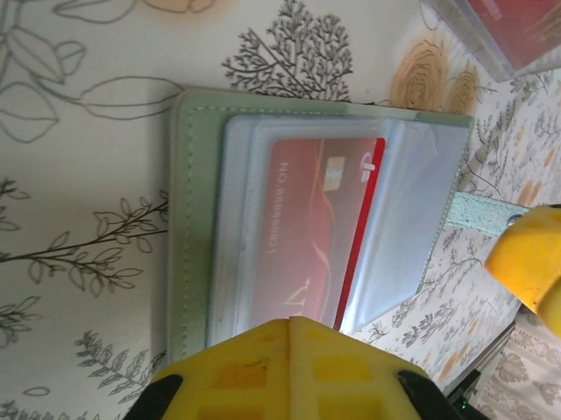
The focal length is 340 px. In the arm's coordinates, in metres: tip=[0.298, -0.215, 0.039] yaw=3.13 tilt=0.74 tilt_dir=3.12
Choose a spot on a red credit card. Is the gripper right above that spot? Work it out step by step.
Red credit card: pixel (307, 236)
Where the gripper would land: (254, 306)
Gap right in the picture ≈ 0.022 m
Gap up in the picture ≈ 0.017 m
Picture right, in the arm's axes = (cos(yaw), sin(yaw)) = (cos(3.13), sin(3.13)) = (-1.000, 0.012)
Picture up, in the arm's axes = (-sin(yaw), cos(yaw)) = (-0.012, -1.000)
Move = gap right * picture right + gap up * picture up = 0.022 * (-1.000, 0.012) + 0.017 * (-0.012, -1.000) = (-0.022, -0.017) m
New position = tip + move = (0.298, -0.215) + (-0.022, -0.017) = (0.276, -0.232) m
Distance to move = sqrt((-0.022)^2 + (-0.017)^2) = 0.028 m
Lined up (within 0.02 m)? 0.028 >= 0.02, so no
